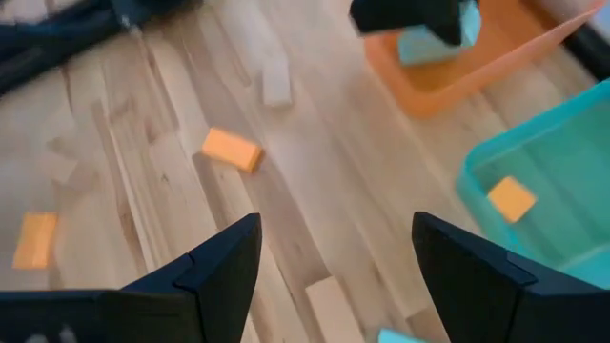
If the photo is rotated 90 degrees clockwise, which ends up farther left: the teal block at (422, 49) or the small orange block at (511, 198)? the small orange block
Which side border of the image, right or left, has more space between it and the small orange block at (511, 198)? left
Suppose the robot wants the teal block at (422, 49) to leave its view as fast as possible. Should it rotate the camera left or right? left
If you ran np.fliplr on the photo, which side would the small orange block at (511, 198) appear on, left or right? left
